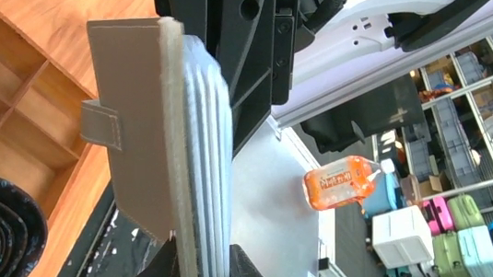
The longest measurement of the orange bottle is around 17 centimetres.
The estimated width of the orange bottle is 10 centimetres.
